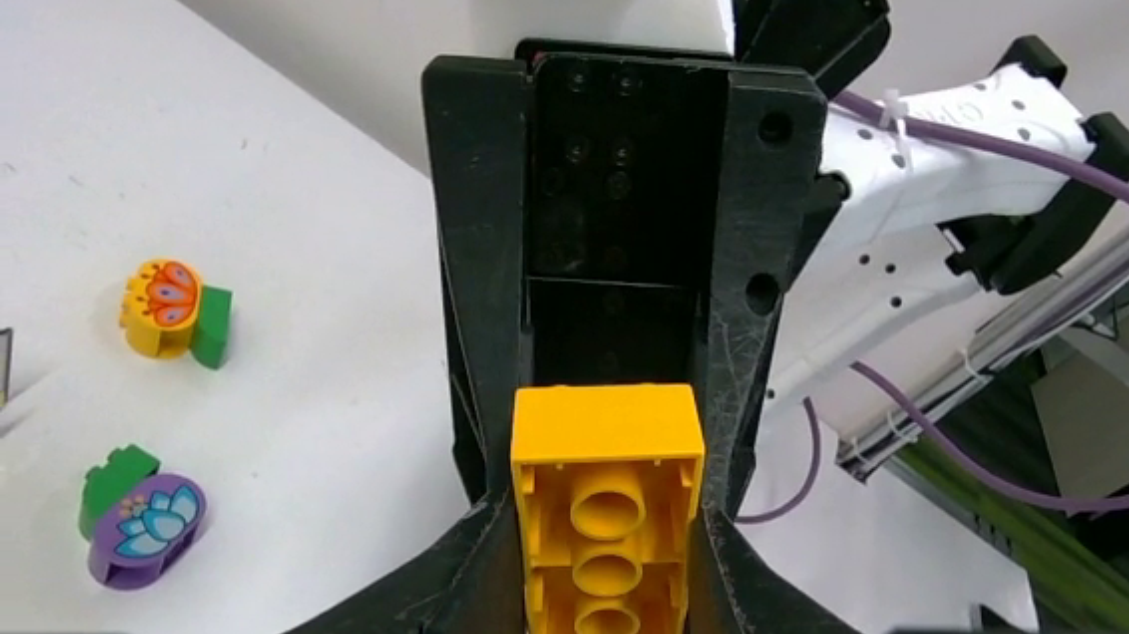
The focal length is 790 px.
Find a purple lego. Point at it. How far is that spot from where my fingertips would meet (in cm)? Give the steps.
Where the fingertips would meet: pixel (606, 517), depth ≈ 14.9 cm
Purple lego: pixel (148, 527), depth ≈ 42.2 cm
Ahead = object depth − fingertip depth = 42.2 − 14.9 = 27.3 cm
Right of the fingertips ≈ -26.0 cm
Down from the fingertips ≈ 3.6 cm
Total distance = √(ahead² + right² + down²) = √(27.3² + (-26.0)² + 3.6²) = 37.9 cm
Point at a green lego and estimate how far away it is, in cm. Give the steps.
Location: (130, 463)
Edges: (81, 514), (142, 451)
Size in pixels = √((142 − 81)² + (514 − 451)²) = 88 px
Actual size ≈ 4.5 cm
Depth = focal length × actual size ÷ size in pixels = 790 × 4.5 ÷ 88 = 40.4 cm
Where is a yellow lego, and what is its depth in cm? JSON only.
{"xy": [605, 457], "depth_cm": 12.7}
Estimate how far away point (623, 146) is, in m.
0.17
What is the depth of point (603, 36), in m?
0.18
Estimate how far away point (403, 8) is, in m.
0.74
